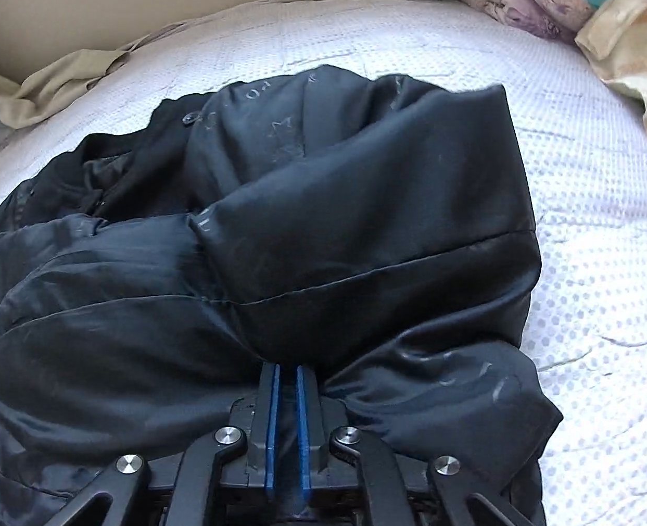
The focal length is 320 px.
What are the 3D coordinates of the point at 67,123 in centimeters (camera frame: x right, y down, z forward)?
(-41.0, -24.8, 37.0)

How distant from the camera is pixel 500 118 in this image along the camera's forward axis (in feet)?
0.283

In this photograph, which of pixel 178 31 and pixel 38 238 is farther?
pixel 178 31

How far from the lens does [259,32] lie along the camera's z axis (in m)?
0.372

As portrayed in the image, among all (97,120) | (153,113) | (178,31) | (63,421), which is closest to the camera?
(63,421)

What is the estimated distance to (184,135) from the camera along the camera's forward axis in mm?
183

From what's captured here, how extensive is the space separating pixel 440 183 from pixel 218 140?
12.6 cm

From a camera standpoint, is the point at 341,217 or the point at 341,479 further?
the point at 341,217

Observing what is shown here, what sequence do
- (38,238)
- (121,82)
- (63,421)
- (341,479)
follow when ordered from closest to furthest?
(341,479) < (63,421) < (38,238) < (121,82)

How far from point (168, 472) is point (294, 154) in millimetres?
127

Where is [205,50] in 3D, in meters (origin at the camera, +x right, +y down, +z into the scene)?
(-0.160, -0.318, 0.373)

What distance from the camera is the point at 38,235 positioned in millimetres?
140

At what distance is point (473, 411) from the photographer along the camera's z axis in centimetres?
7.7

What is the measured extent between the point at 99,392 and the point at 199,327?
0.169 feet

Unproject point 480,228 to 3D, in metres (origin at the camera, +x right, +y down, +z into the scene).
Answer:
(0.048, -0.011, 0.090)

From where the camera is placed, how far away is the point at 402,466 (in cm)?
6.3

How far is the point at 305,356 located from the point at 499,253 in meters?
0.071

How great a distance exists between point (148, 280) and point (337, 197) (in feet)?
0.239

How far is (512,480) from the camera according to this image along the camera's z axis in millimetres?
70

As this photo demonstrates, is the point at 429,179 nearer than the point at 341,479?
No

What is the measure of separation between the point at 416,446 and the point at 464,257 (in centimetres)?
5.7

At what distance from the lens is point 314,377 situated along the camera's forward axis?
9.7 cm

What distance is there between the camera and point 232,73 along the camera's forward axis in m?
0.291
